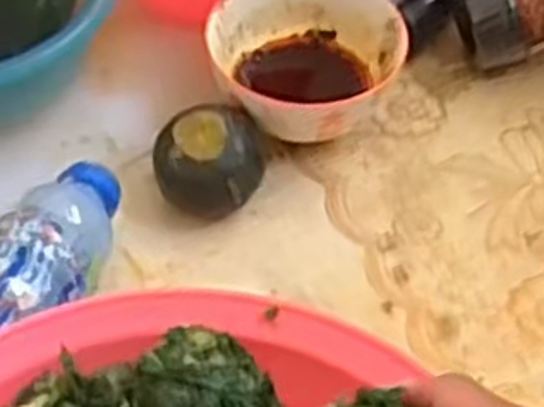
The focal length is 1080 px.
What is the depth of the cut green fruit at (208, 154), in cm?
69.8
